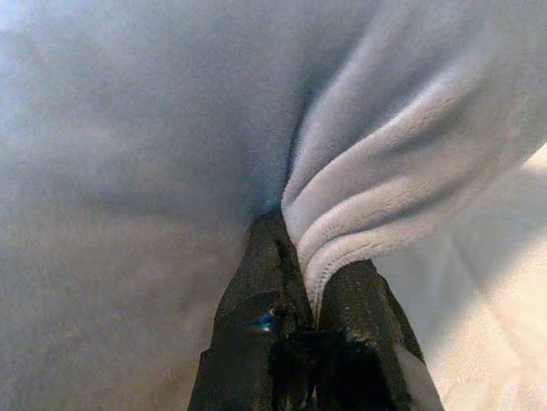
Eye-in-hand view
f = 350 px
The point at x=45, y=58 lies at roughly 0.073 m from the camera.
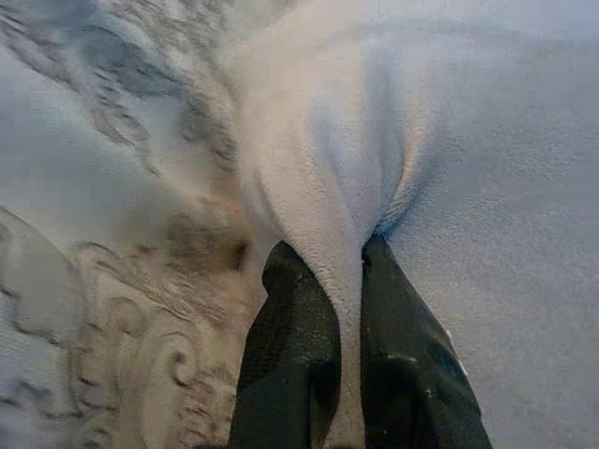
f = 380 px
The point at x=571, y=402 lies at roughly 0.078 m from the camera.
